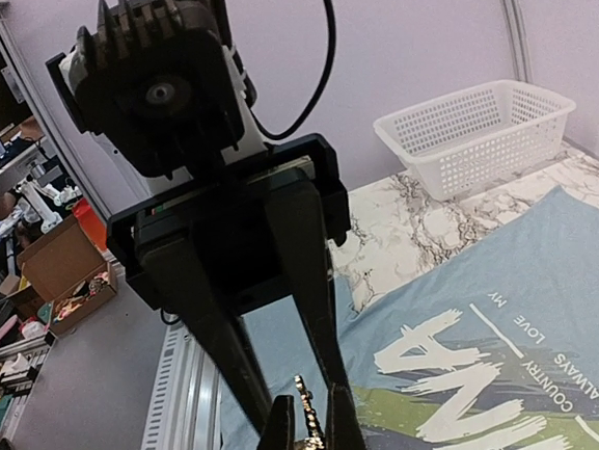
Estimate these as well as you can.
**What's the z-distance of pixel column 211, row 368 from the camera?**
18.5 inches

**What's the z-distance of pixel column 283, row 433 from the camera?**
2.8 inches

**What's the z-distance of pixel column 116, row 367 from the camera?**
21.1 inches

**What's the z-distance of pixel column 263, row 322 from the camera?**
20.1 inches

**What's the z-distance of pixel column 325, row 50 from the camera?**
25.3 inches

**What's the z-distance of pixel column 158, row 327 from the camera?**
23.2 inches

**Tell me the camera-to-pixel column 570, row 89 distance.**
21.1 inches

